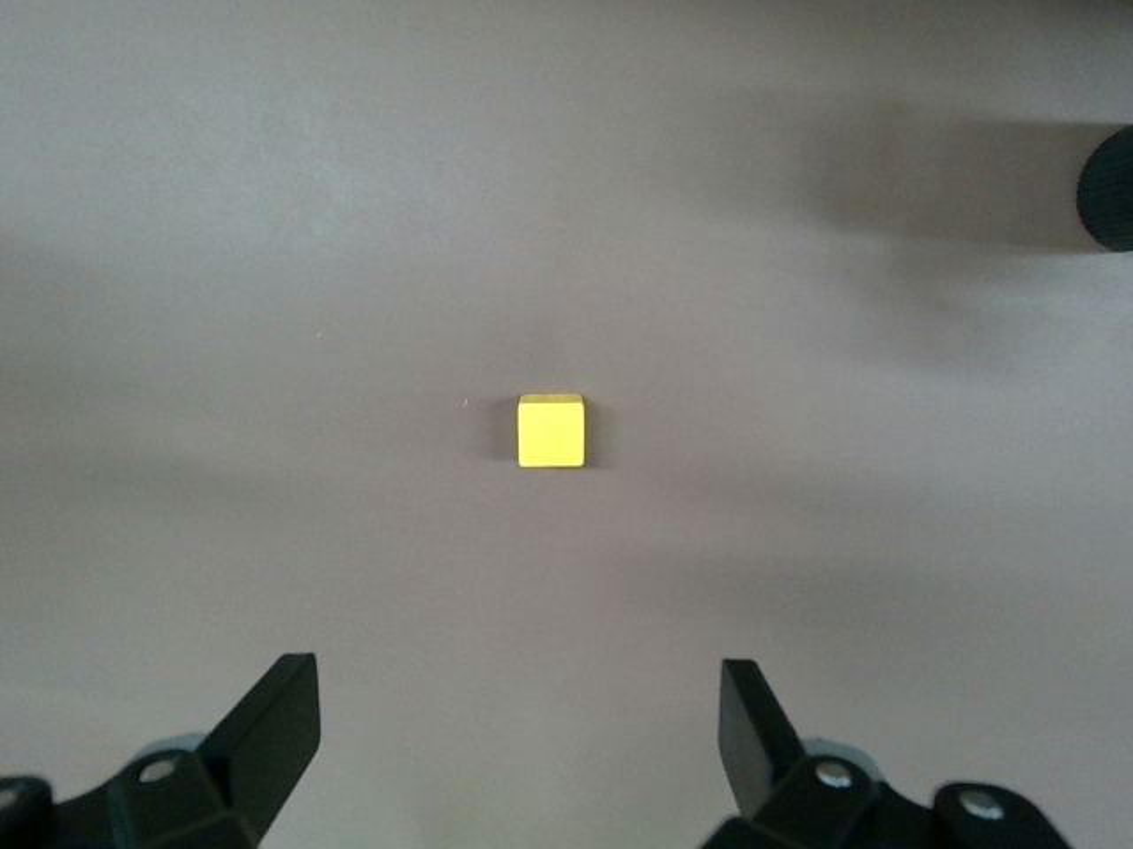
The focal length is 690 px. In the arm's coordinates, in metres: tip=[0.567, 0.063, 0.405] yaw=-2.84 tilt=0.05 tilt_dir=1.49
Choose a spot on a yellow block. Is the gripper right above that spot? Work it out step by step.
Yellow block: pixel (553, 420)
Spot straight below the gripper: (559, 432)
Error right in the image: about -0.005 m
Error up in the image: about 0.009 m
Image right, in the arm's axes = (cos(yaw), sin(yaw)) = (cos(-2.84), sin(-2.84)) = (-0.955, -0.297)
Image up, in the arm's axes = (-sin(yaw), cos(yaw)) = (0.297, -0.955)
Move = error right * image right + error up * image up = -0.005 * (-0.955, -0.297) + 0.009 * (0.297, -0.955) = (0.007, -0.007) m
Goal = tip + move = (0.567, 0.063) + (0.007, -0.007) = (0.574, 0.056) m
Distance to move = sqrt(0.007^2 + (-0.007)^2) = 0.010 m
Lined up (within 0.02 m)? 0.010 < 0.02, so yes
